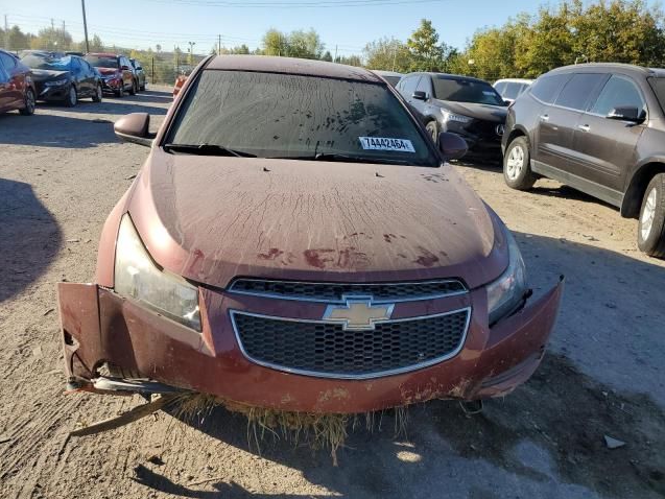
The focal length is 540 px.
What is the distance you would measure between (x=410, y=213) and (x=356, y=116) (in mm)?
1229

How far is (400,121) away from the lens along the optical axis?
363 cm

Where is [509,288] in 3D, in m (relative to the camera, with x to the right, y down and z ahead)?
(0.76, 0.17, 2.32)

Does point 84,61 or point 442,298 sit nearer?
point 442,298

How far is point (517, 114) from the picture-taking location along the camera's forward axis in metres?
8.15

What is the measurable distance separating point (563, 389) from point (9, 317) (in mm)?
3310

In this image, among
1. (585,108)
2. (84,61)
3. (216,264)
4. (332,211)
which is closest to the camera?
(216,264)

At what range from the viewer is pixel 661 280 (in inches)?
192

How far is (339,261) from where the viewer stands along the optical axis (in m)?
2.03

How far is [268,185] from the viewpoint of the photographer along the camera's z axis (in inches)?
104

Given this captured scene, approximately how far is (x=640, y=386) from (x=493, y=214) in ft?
4.67

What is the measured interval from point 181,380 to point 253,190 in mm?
976

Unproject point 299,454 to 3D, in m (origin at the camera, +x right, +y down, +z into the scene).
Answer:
(-0.15, 0.91, 2.40)

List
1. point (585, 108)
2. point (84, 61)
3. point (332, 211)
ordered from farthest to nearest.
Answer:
point (84, 61), point (585, 108), point (332, 211)

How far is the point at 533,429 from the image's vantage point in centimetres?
271

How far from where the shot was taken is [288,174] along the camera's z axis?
2.83 meters

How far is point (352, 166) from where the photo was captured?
10.2 ft

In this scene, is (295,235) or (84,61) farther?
(84,61)

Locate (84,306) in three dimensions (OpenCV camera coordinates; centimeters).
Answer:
(-93, 21, 201)

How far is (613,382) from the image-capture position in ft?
10.5

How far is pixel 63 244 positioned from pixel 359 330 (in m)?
3.57

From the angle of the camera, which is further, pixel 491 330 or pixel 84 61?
pixel 84 61

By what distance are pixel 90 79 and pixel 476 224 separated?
18.1 meters
